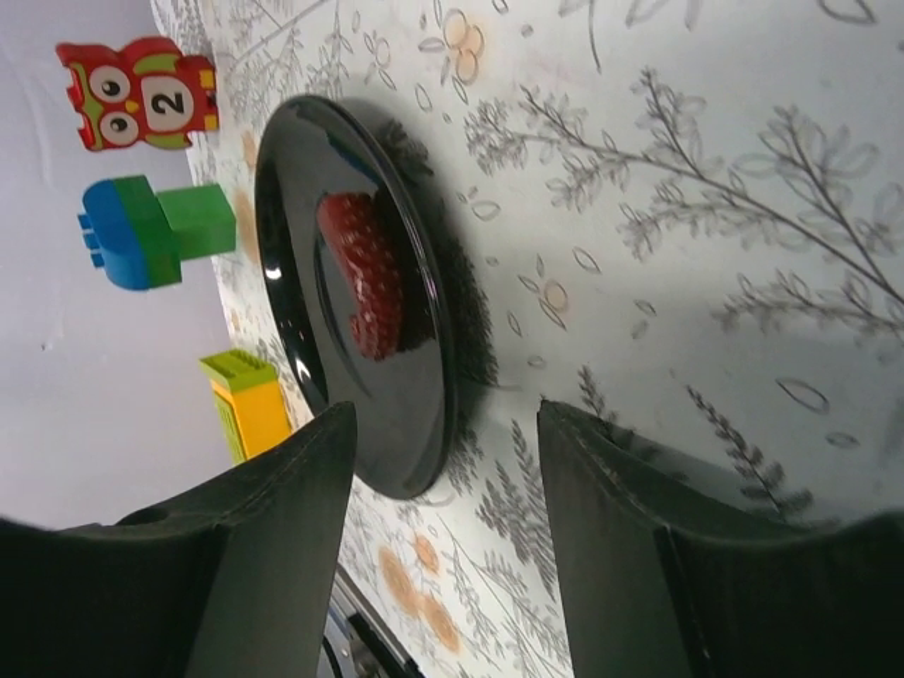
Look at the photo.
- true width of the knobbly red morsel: 18 millimeters
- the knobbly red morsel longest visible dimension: 56 millimeters
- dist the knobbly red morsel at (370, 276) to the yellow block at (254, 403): 230 millimeters
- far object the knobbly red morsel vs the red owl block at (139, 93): the red owl block
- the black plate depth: 196 millimeters
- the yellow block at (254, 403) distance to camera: 371 millimeters
